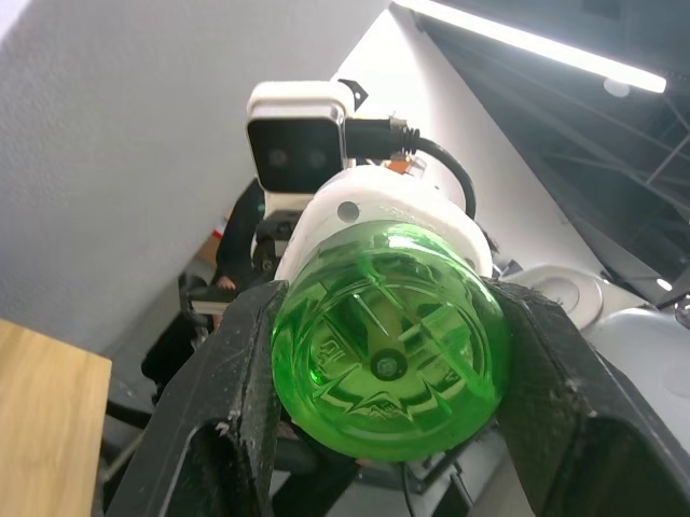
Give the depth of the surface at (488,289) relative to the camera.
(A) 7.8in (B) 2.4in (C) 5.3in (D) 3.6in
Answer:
(D) 3.6in
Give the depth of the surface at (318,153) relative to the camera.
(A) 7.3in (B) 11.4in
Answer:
(A) 7.3in
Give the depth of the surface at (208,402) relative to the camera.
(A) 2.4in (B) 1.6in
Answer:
(A) 2.4in
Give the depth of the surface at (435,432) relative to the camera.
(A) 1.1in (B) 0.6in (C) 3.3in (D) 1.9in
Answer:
(C) 3.3in
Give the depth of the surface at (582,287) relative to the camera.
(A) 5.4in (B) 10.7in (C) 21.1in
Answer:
(B) 10.7in
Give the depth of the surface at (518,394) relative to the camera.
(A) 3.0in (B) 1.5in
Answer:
(A) 3.0in
